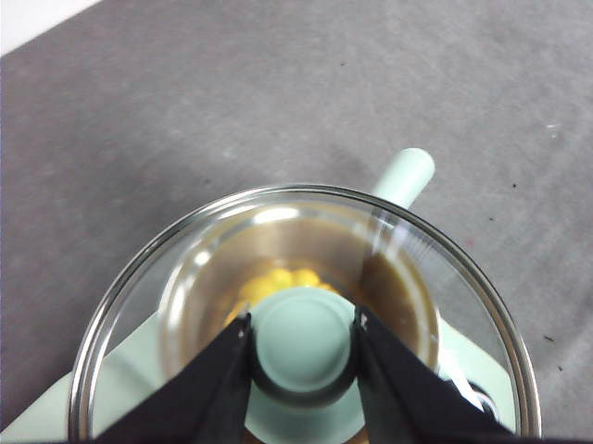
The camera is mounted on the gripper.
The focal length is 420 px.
[request] Can you tell if pixel (474, 43) is closer to the camera than pixel (410, 413)? Reply YES or NO.
[reply] NO
[request] Depth reading at pixel (345, 100)? No need to be exact.
[reply] 49 cm.
[request] What's the 3D distance pixel (446, 248) to pixel (410, 413)? No need to be exact.
[reply] I'd say 11 cm.
[request] Which one is farther, camera-wise: pixel (109, 124) or pixel (319, 15)?
[reply] Pixel (319, 15) is further.
[request] depth of pixel (130, 396)
No need to be exact.
[reply] Estimated at 23 cm.
[request] What distance is there between pixel (109, 124) and pixel (345, 100)? No need to be exact.
[reply] About 26 cm, straight-line.
[request] Pixel (446, 248) — depth? No need to be exact.
[reply] About 17 cm from the camera.
[request] How long would a straight line from pixel (319, 15) to pixel (474, 43) be? No need to be exact.
[reply] It's about 20 cm.
